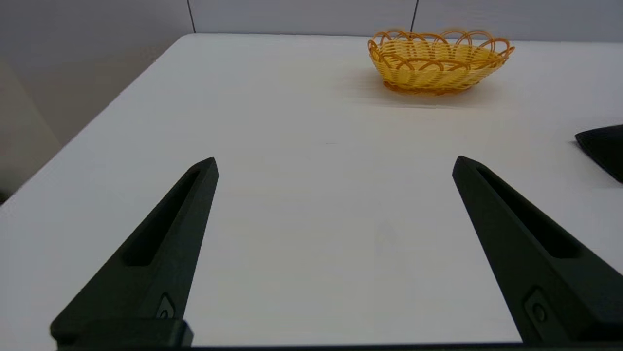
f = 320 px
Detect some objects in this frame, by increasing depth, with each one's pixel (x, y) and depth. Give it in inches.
1. black object: [558, 295], 2.8 in
2. yellow wicker basket: [449, 61], 16.4 in

